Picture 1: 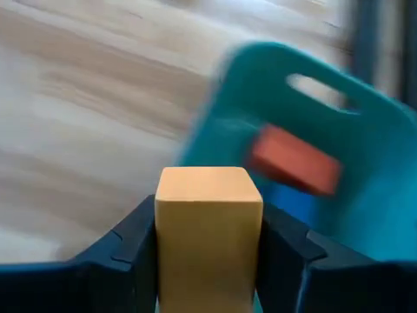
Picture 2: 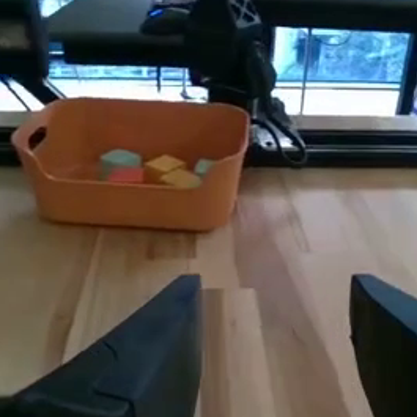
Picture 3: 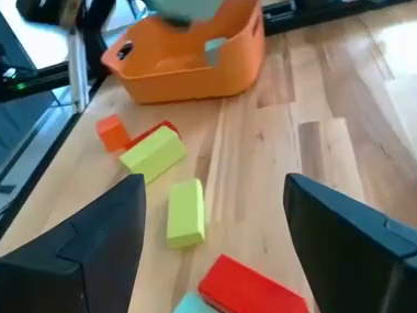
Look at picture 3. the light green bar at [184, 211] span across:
1.3 inches
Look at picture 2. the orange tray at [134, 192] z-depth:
17.3 inches
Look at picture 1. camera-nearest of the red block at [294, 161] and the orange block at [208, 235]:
the orange block
